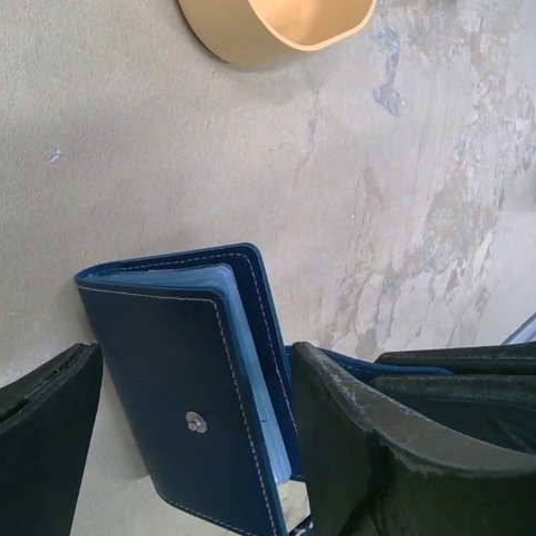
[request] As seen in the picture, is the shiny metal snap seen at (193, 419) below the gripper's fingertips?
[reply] Yes.
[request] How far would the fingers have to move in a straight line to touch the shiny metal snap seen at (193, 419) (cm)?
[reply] The fingertips are 3.7 centimetres from the shiny metal snap seen at (193, 419).
